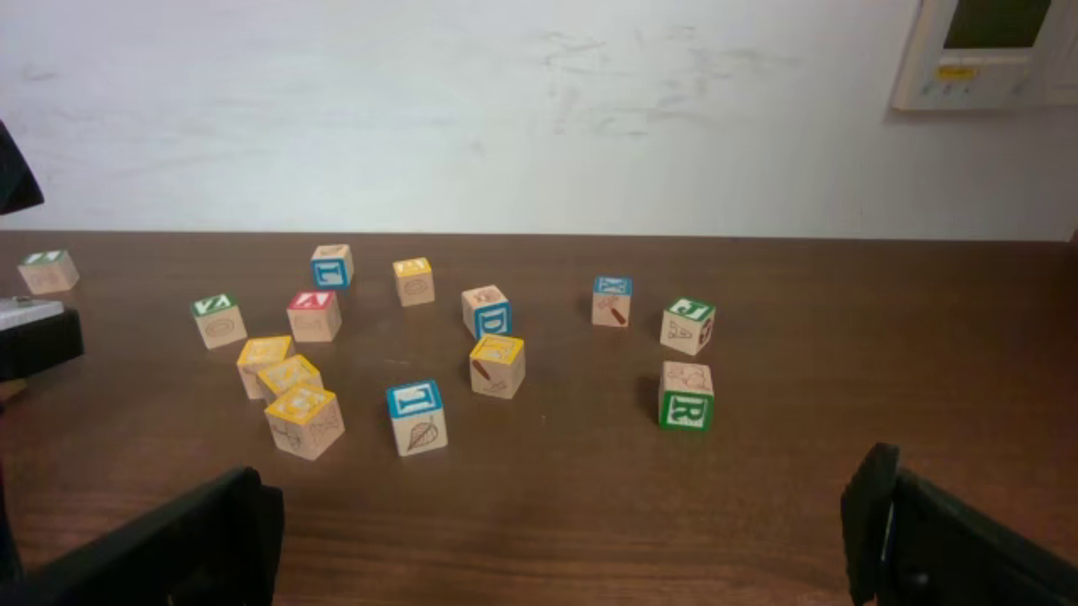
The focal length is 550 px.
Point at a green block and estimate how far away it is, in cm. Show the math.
Location: (686, 413)
Opposite edges: (661, 409), (713, 413)
Span in the image = sqrt((713 - 661)^2 + (413 - 409)^2) = 52 px
Physical span: about 3.2 cm
Depth = focal length * physical span / span in the image = 550 * 3.2 / 52 = 33.8 cm
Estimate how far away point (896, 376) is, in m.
0.397
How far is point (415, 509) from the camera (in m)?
0.297
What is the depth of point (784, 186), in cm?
59.4
